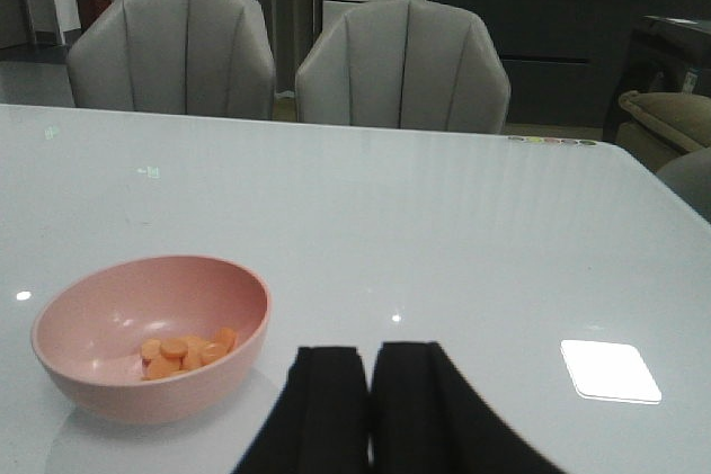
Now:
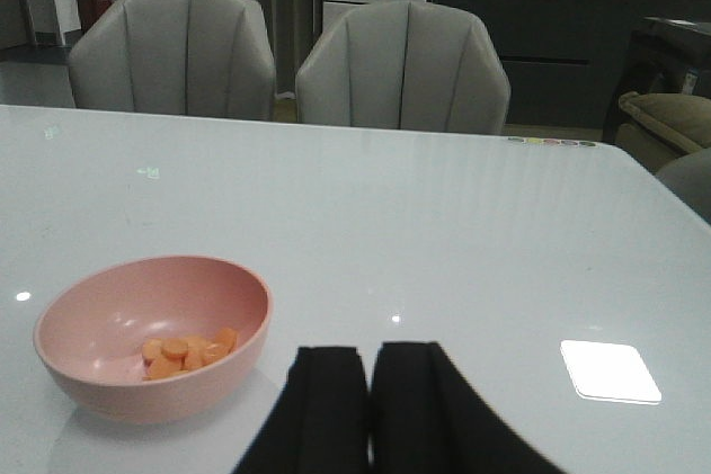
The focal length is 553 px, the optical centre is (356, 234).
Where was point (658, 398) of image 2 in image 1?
[658, 397]
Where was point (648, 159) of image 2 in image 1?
[648, 158]
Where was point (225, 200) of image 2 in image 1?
[225, 200]
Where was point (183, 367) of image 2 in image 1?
[181, 367]
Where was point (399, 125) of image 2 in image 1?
[399, 124]
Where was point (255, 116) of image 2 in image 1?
[254, 115]
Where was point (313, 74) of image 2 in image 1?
[313, 73]
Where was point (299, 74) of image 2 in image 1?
[298, 73]
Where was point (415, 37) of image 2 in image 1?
[415, 36]
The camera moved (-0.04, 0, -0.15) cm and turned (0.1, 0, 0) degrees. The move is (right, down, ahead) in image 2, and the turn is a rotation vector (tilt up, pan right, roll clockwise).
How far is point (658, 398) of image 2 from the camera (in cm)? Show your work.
Match in image 1: (658, 397)
Lens distortion: small
With the camera's turn undone = (658, 397) rotated by (-0.1, 0, 0) degrees = (658, 398)
Shift in x = 658 - 658 = 0 px, too small to triangulate
Depth ~ 37.2 cm
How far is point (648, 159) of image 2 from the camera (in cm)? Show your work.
Match in image 1: (648, 158)
Lens distortion: small
With the camera's turn undone = (648, 158) rotated by (-0.1, 0, 0) degrees = (648, 159)
Shift in x = 648 - 648 = 0 px, too small to triangulate
Depth ~ 136.7 cm
